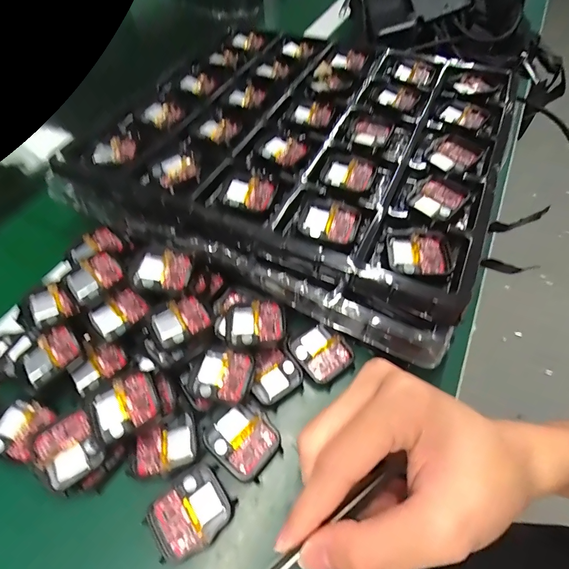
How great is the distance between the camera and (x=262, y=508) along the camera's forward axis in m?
0.216

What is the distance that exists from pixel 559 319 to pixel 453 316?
1.165 meters

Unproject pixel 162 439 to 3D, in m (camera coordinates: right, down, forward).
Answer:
(-0.079, 0.100, 0.231)

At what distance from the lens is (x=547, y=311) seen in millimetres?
1201

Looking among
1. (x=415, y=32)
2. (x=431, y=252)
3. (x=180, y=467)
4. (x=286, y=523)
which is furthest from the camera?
(x=415, y=32)

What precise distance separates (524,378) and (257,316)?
1158mm

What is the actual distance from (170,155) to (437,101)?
263 mm

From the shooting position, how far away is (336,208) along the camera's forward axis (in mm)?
268

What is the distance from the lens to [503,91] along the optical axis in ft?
1.230

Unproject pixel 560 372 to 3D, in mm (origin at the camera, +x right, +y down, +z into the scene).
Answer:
(802, 255, 1045)

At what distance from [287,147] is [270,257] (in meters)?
0.117

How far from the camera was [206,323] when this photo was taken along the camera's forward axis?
0.814 feet

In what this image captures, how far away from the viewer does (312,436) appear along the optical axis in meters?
0.182

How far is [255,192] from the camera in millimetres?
281

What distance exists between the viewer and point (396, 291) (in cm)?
22.6

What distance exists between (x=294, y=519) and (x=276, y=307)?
133 mm

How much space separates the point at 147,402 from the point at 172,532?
0.241ft

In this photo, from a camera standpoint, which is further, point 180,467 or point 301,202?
point 301,202

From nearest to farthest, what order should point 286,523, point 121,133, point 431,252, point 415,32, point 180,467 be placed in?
point 286,523 → point 180,467 → point 431,252 → point 121,133 → point 415,32

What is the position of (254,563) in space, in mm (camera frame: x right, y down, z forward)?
(-17, 158, 204)

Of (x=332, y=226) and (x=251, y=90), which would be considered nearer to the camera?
(x=332, y=226)

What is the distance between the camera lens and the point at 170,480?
217mm

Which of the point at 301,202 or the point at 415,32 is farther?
the point at 415,32
